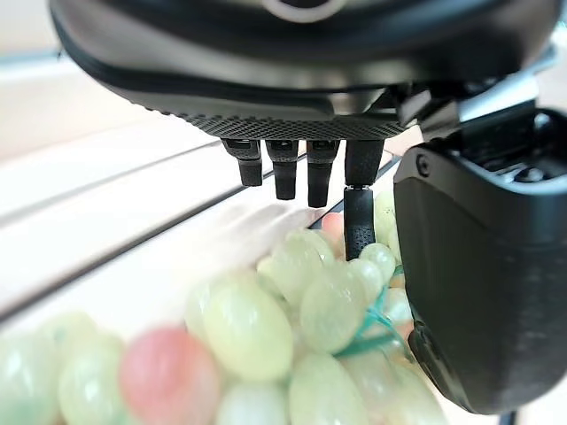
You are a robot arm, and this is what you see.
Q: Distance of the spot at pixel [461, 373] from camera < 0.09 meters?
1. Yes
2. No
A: 1
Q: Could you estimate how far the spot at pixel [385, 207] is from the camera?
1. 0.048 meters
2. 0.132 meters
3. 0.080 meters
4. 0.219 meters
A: 2
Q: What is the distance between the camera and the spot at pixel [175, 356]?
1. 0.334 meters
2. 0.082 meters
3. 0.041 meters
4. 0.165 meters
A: 2
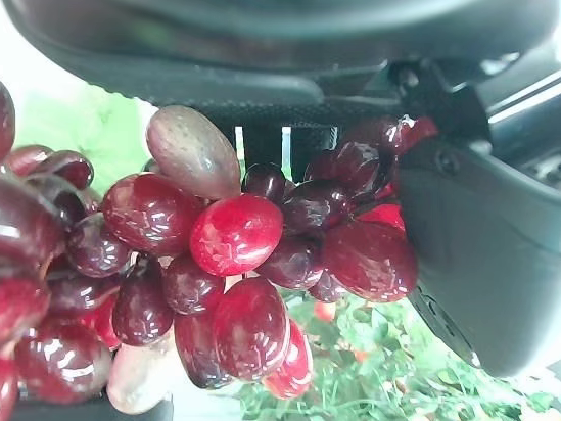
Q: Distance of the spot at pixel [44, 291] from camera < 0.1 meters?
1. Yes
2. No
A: 1
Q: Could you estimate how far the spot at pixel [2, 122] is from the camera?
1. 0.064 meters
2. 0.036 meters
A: 1
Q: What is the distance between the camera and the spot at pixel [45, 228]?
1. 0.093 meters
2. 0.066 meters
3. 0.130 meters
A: 2
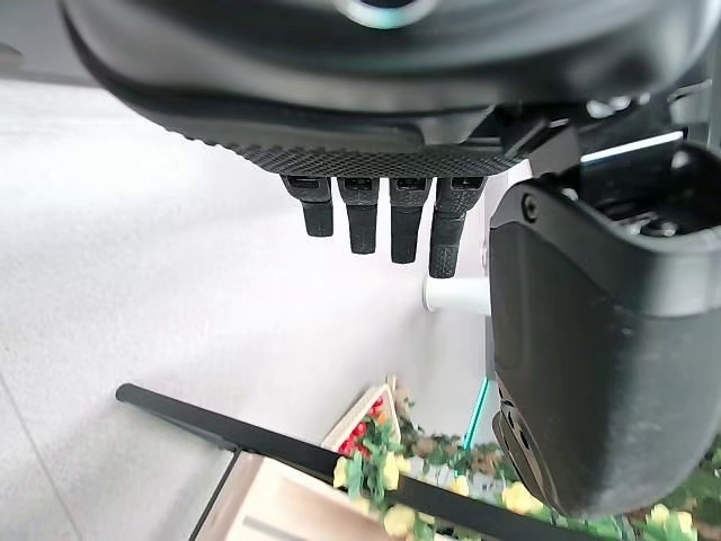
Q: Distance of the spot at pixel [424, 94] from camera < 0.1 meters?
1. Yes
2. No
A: 1
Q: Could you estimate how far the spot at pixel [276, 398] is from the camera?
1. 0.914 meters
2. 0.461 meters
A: 1
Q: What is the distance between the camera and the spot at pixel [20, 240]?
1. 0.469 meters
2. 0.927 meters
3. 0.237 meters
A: 1
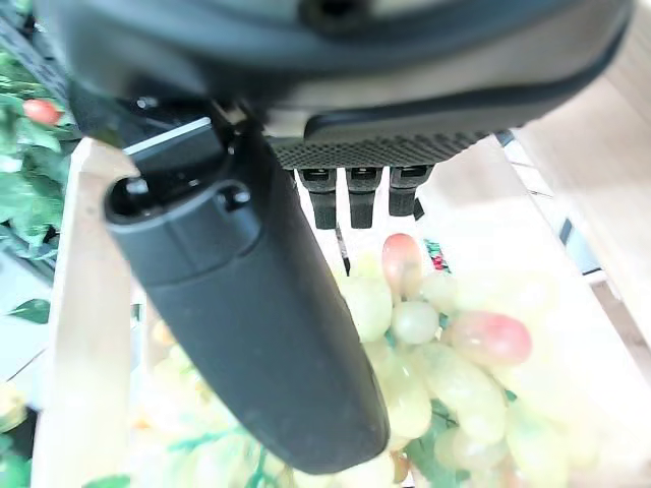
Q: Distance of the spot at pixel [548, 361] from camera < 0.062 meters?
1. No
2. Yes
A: 1
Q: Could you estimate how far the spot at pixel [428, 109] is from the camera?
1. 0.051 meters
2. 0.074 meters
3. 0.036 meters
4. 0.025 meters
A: 1
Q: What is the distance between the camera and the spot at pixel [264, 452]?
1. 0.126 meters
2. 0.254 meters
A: 1
